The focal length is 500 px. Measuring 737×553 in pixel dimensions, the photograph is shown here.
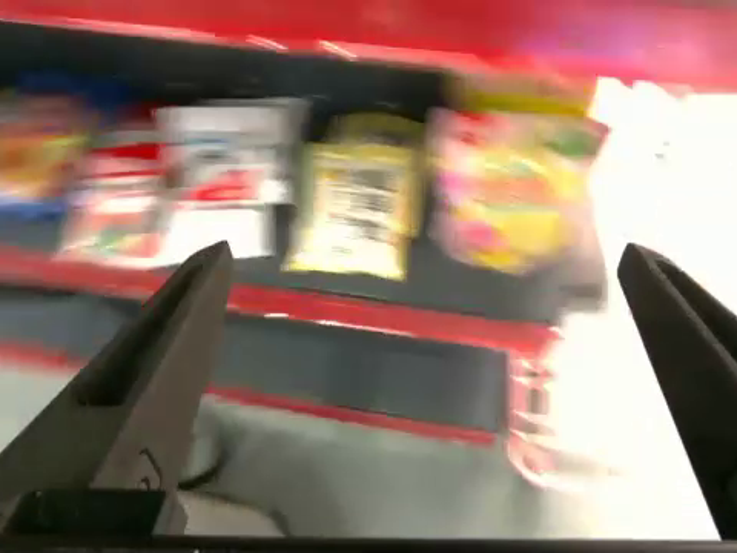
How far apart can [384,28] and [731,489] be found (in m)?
0.243

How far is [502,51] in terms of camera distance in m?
0.255

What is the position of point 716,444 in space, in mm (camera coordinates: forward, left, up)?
(83, -58, -28)

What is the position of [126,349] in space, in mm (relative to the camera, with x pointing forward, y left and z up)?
(87, 41, -12)

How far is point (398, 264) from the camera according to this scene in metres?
0.631

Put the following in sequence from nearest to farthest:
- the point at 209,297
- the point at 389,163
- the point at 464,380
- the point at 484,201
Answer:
the point at 209,297, the point at 484,201, the point at 389,163, the point at 464,380

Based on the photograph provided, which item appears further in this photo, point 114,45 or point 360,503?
point 360,503

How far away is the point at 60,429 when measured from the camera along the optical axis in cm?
7.1

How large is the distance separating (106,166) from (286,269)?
0.279 m

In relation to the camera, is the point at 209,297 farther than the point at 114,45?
No

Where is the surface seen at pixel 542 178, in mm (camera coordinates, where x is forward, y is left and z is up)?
(518, -181, 101)

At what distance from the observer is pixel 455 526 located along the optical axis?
37.23 inches

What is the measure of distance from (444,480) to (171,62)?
0.855 m

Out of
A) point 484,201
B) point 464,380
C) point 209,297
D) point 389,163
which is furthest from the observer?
point 464,380

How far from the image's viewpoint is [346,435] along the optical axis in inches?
40.04

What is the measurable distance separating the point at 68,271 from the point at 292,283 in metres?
0.291

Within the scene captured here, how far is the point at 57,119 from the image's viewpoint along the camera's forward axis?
72.6cm

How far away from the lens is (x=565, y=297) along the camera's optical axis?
60.8 centimetres

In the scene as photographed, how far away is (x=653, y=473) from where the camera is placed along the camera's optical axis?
0.976 m

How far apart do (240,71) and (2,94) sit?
36.2 centimetres

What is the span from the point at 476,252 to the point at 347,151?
0.734 feet

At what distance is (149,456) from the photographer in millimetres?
80
